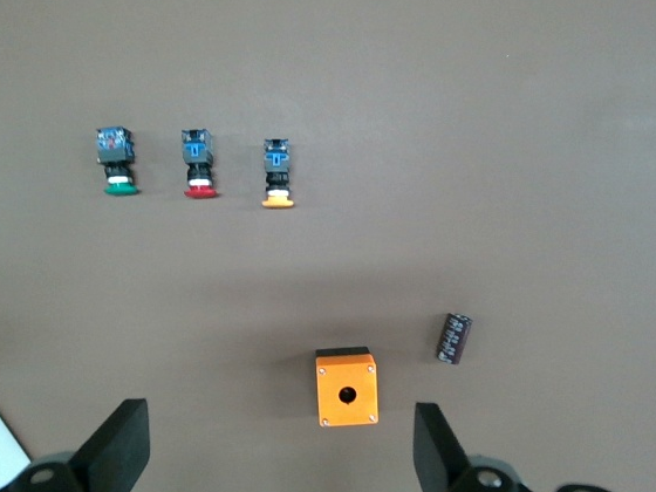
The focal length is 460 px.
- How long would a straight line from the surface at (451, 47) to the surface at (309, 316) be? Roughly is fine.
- The direct distance between the surface at (451, 47) and the surface at (309, 316) works out to 39 cm.
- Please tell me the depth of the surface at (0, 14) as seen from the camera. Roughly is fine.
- From where the picture was taken, the surface at (0, 14) is about 54 cm away.
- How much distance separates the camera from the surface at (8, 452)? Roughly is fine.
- The distance between the lens and the surface at (8, 452) is 57 cm.
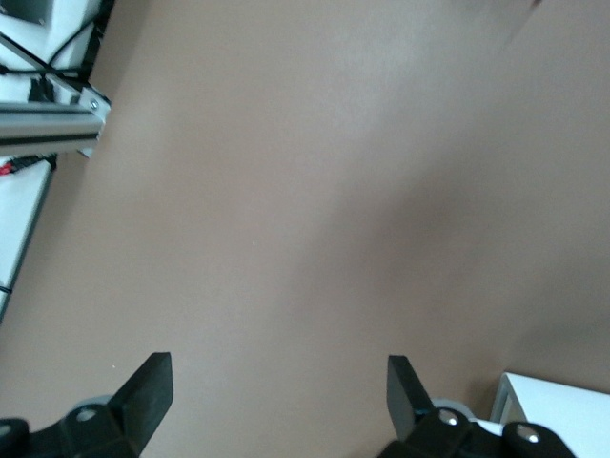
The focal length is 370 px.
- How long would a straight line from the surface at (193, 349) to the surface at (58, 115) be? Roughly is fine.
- The direct distance between the surface at (193, 349) and the surface at (58, 115) works out to 33 cm.
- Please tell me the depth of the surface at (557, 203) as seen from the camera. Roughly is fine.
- From where the picture was taken, the surface at (557, 203) is about 36 cm away.
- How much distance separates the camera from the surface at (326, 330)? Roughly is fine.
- The distance between the lens and the surface at (326, 330) is 46 cm.
